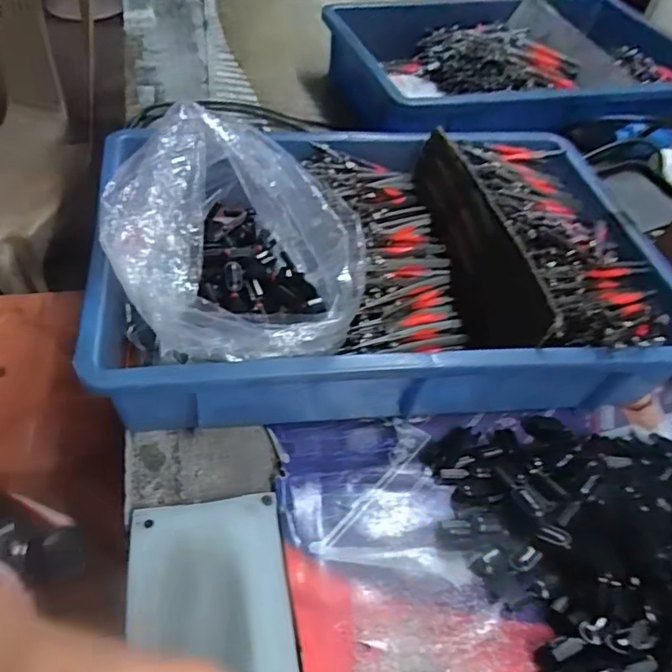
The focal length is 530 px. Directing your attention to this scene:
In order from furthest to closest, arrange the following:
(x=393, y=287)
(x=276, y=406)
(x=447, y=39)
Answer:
(x=447, y=39), (x=393, y=287), (x=276, y=406)

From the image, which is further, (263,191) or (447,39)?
(447,39)

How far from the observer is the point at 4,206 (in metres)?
0.94

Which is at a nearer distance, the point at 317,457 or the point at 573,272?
the point at 317,457

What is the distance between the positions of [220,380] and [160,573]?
121mm

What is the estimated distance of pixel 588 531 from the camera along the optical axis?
34.1cm

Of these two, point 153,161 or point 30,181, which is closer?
point 153,161

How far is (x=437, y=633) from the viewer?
304 mm

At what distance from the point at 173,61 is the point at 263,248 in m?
0.49

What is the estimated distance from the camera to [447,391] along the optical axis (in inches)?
15.08

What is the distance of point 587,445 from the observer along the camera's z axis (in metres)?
0.41

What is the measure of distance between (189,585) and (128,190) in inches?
10.55

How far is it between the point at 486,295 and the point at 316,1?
751mm

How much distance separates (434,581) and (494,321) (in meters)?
0.20

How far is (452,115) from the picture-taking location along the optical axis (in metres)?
0.62

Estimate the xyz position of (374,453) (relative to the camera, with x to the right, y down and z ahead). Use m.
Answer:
(0.027, 0.087, 0.387)

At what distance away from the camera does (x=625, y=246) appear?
0.47m

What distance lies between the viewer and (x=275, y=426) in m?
0.38

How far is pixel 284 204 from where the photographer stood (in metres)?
0.42

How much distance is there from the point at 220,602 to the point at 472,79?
694 mm

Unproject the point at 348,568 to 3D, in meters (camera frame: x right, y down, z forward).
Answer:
(0.007, 0.147, 0.322)

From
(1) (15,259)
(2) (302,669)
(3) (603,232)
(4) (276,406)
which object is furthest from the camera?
(1) (15,259)

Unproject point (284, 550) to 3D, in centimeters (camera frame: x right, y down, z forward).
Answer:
(-3.3, 13.4, 31.7)
